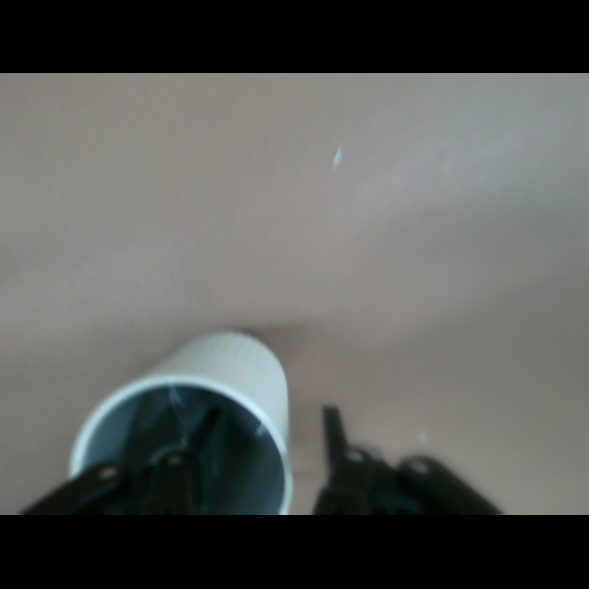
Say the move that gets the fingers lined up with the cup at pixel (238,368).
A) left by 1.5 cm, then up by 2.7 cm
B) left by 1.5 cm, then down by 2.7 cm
A)
